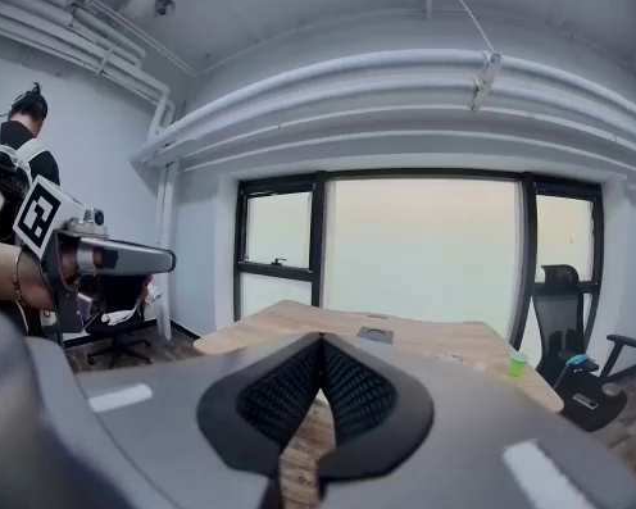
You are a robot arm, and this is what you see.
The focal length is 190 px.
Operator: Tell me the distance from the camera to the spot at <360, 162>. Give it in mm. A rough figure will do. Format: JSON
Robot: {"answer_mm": 1301}
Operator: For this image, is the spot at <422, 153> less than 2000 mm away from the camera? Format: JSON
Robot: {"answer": true}
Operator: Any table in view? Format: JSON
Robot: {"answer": true}
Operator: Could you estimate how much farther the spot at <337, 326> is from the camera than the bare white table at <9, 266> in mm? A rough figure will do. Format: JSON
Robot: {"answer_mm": null}
